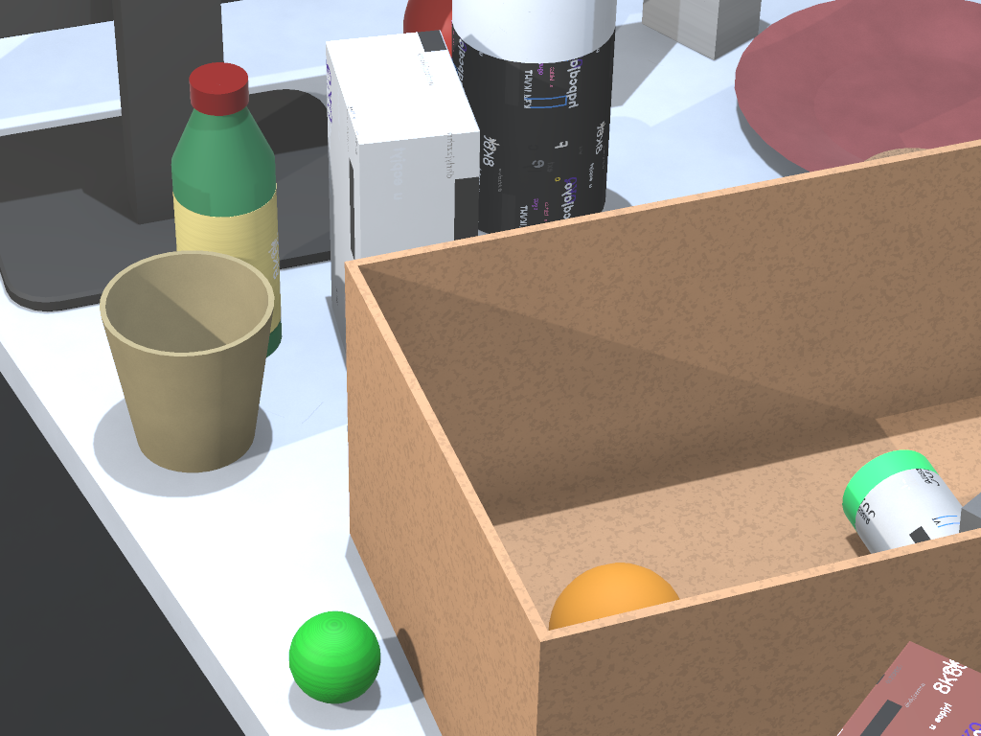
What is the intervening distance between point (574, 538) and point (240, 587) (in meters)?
0.168

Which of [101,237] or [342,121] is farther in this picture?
[101,237]

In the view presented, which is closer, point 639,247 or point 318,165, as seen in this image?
point 639,247

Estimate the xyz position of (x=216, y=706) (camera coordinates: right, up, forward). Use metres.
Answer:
(-0.246, -0.305, 2.340)

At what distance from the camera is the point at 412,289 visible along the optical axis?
47.86 inches

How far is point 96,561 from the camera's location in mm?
2160

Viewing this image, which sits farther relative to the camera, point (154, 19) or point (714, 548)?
point (154, 19)

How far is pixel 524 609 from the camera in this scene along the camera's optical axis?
1023 mm

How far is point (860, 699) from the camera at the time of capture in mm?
1099

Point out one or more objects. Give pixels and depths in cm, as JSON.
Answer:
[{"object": "ball", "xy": [334, 657], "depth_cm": 118.6}, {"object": "cup", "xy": [194, 388], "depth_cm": 129.1}]

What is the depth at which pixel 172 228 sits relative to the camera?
1.487 m

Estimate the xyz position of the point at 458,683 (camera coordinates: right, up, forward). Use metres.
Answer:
(-0.014, -0.140, 1.149)

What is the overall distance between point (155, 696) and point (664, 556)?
1.087 m

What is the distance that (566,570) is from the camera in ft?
4.208

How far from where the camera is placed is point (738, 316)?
1.298 m

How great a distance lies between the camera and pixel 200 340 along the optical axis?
1.365 meters

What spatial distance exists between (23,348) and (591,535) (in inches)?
13.33

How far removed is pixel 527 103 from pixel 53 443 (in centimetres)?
31.1
